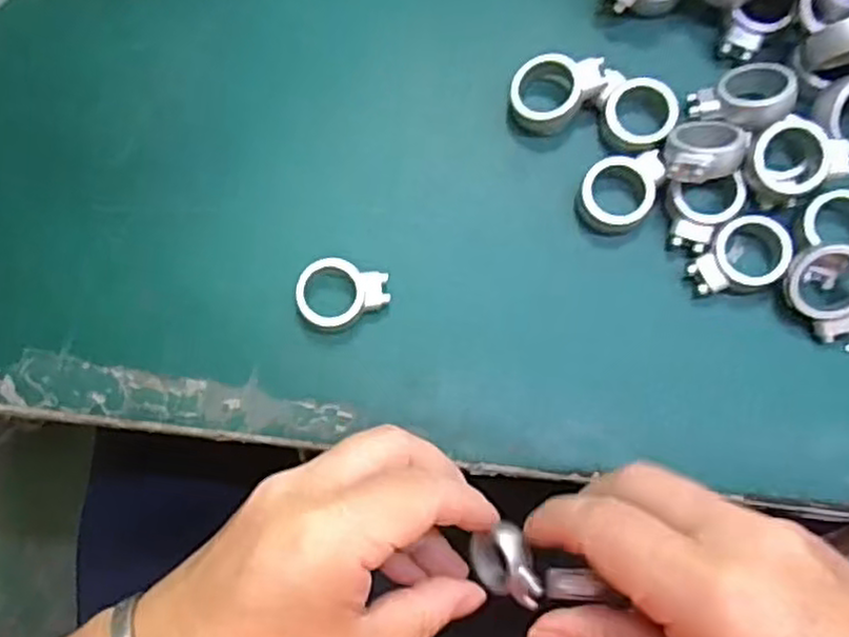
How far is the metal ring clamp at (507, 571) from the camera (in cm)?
28.2
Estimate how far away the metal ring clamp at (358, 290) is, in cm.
28.4
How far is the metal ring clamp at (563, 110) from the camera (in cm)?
28.3
